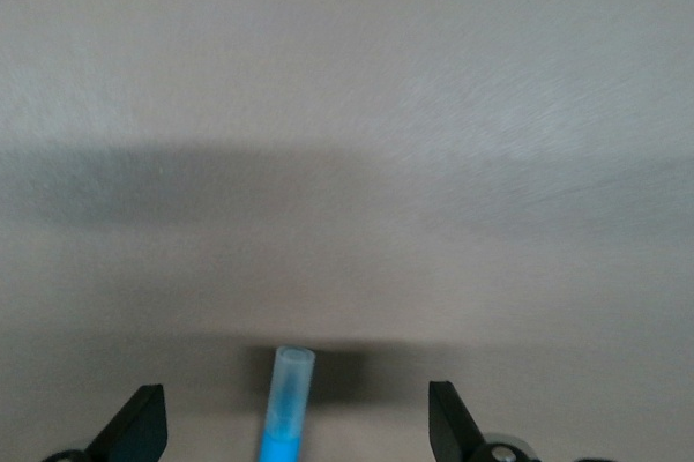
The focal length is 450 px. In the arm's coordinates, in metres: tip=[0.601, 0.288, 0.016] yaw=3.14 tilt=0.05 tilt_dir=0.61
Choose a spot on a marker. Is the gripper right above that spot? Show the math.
Marker: pixel (278, 440)
Going straight down, the gripper lands at: (300, 377)
Gap right in the picture: about -0.009 m
Gap up in the picture: about -0.024 m
Picture right, in the arm's axes = (cos(yaw), sin(yaw)) = (cos(3.14), sin(3.14)) = (-1.000, 0.002)
Picture up, in the arm's axes = (-sin(yaw), cos(yaw)) = (-0.002, -1.000)
Move = gap right * picture right + gap up * picture up = -0.009 * (-1.000, 0.002) + (-0.024) * (-0.002, -1.000) = (0.009, 0.024) m
Goal = tip + move = (0.601, 0.288) + (0.009, 0.024) = (0.610, 0.312) m
Distance to move = sqrt(0.009^2 + 0.024^2) = 0.026 m
Lined up (within 0.02 m)? 0.026 >= 0.02, so no
